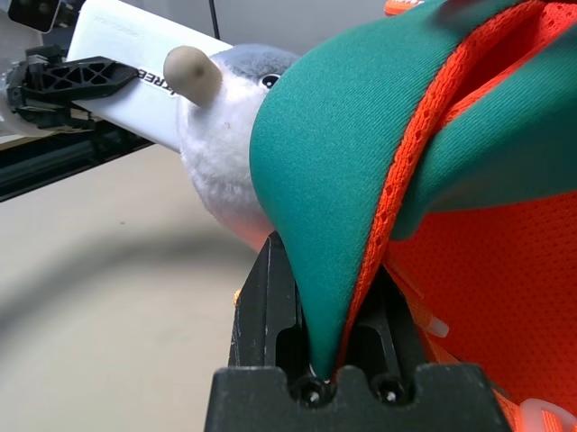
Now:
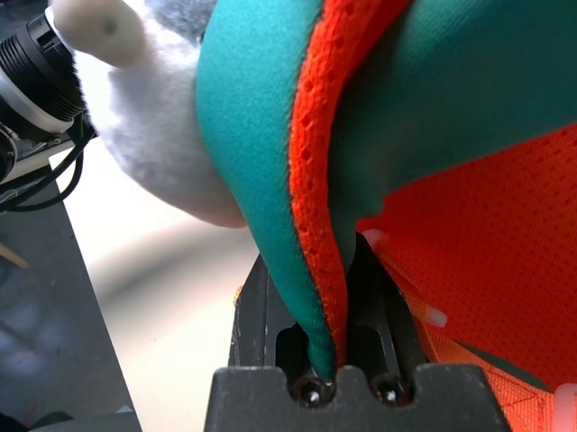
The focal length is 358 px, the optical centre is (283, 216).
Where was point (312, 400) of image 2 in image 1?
on the gripper
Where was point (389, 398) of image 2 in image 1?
on the gripper
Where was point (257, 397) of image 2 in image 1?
on the gripper
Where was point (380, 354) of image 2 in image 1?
on the gripper
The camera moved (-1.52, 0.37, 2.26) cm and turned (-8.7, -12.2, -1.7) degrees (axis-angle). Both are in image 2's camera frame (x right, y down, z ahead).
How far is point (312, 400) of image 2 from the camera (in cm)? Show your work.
In image 1: it moves with the camera, so can't triangulate
Depth by eye ≈ 6.7 cm
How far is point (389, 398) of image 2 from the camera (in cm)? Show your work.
In image 1: it moves with the camera, so can't triangulate
Depth by eye ≈ 6.7 cm
